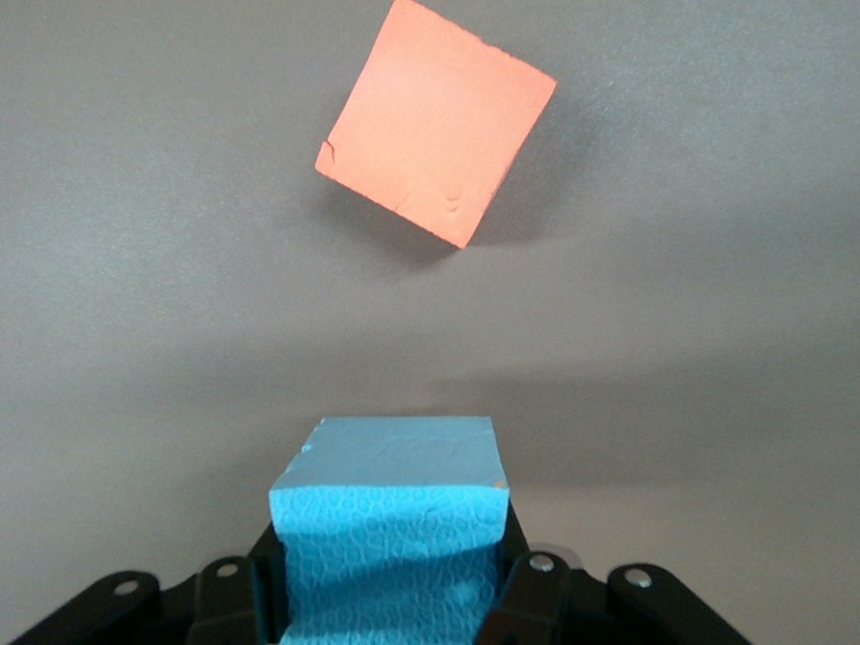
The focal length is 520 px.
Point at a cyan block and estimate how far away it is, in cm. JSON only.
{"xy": [390, 504], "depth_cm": 12.0}
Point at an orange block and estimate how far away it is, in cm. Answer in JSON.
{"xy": [444, 108], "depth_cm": 16.8}
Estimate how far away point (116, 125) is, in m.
0.237
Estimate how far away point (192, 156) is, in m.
0.237
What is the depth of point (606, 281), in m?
0.234
